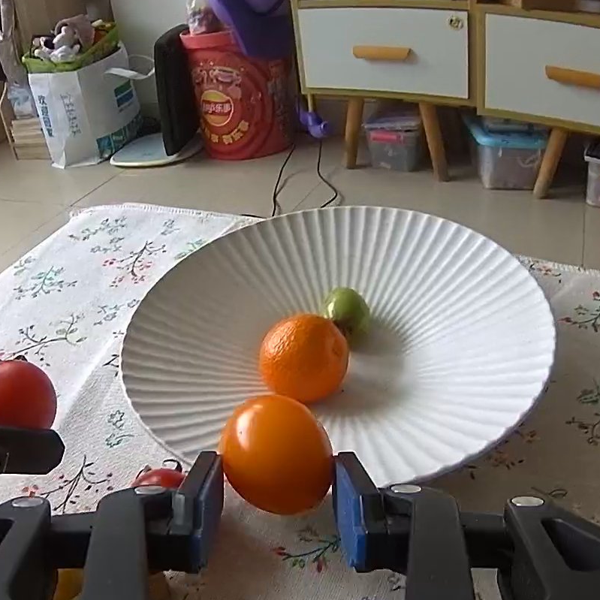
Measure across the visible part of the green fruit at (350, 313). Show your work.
Real size: about 2.7 cm
Edges: (329, 293), (366, 329)
Apparent size = sqrt((366 - 329)^2 + (329 - 293)^2) = 52 px
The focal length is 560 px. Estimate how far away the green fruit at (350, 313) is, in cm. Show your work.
Depth = focal length * real size / apparent size = 560 * 2.7 / 52 = 29.1 cm
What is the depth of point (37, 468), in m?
0.188
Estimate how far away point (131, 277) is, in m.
0.391
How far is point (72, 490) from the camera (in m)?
0.250
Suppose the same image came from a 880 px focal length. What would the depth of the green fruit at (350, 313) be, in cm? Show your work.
Depth = focal length * real size / apparent size = 880 * 2.7 / 52 = 45.7 cm
